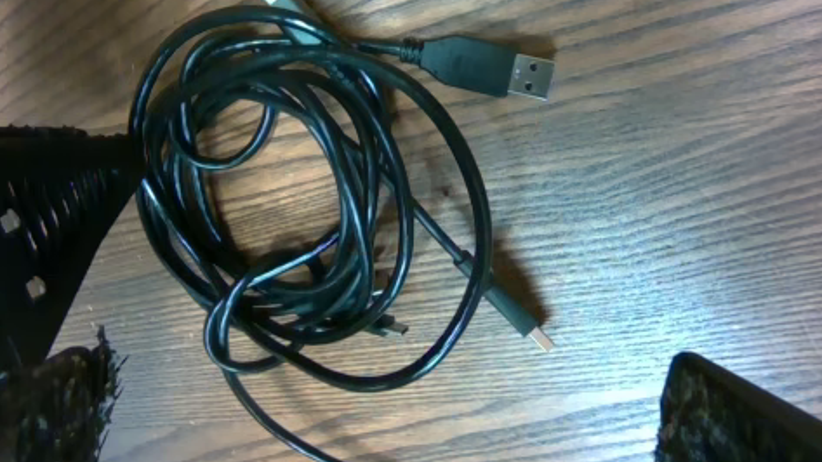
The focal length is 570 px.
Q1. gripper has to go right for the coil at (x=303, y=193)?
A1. Nope

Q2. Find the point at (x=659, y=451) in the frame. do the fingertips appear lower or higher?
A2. Higher

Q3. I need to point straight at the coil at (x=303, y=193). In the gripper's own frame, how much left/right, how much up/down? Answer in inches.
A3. Left 1.4 inches, then down 1.1 inches

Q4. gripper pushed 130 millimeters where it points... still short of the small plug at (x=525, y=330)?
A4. Nope

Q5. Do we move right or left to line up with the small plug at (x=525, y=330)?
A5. Right

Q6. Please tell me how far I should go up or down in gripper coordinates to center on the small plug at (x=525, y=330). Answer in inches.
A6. Down 2.4 inches

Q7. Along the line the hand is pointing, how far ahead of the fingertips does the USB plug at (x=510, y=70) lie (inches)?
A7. About 3.8 inches

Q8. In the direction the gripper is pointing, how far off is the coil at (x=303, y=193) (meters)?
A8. About 0.125 meters

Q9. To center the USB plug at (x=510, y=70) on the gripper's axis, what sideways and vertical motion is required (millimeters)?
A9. Right 35 millimeters, then up 29 millimeters

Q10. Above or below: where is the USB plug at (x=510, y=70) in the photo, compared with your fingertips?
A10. Above

